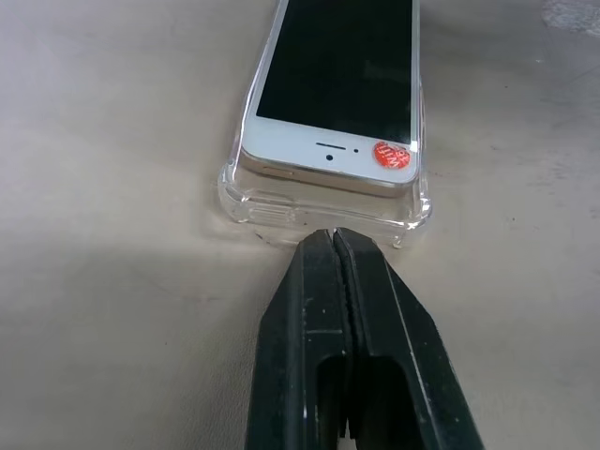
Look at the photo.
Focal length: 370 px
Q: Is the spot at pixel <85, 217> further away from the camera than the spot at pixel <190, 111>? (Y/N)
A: N.
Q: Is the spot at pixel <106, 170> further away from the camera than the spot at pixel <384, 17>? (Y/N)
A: N.
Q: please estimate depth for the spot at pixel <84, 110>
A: 11.9 cm.
